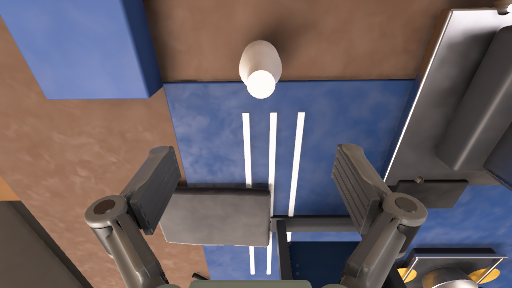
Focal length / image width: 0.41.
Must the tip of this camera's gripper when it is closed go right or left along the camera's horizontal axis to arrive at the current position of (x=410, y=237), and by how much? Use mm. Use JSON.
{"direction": "right", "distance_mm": 62}

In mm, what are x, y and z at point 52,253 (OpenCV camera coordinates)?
(-1821, 980, 1953)

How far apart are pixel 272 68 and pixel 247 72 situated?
3.1cm

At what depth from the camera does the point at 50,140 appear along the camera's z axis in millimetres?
440

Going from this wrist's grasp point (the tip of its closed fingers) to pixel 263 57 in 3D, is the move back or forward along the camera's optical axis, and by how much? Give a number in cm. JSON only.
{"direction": "forward", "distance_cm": 13.7}

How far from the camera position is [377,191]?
0.10m

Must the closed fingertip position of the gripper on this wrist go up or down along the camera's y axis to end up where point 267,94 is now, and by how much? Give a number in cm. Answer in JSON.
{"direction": "up", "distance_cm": 6.7}

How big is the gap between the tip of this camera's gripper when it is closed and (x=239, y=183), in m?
0.36

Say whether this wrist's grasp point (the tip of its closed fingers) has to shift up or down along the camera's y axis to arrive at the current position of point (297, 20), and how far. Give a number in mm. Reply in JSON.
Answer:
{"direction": "up", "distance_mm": 193}

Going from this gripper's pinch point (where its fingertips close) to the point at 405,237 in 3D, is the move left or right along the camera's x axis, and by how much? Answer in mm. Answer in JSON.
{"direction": "right", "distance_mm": 58}

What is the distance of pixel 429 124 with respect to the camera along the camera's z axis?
38.1 centimetres

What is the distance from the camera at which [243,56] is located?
0.959 feet

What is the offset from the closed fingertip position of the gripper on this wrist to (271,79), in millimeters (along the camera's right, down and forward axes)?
(17, -81, 105)

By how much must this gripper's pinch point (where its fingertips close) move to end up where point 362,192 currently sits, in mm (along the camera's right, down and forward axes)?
(48, 12, -38)

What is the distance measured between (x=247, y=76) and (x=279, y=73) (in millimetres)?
60

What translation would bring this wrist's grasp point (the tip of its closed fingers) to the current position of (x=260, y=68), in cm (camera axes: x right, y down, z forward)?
(0.5, -9.4, 10.7)

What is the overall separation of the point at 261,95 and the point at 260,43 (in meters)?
0.10

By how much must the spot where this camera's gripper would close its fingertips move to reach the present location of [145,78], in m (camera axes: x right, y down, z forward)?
(-0.160, -0.105, 0.180)

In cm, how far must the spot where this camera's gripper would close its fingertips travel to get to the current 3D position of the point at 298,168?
33.7

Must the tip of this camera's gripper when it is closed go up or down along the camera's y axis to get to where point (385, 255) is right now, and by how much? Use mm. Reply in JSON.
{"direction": "down", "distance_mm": 29}
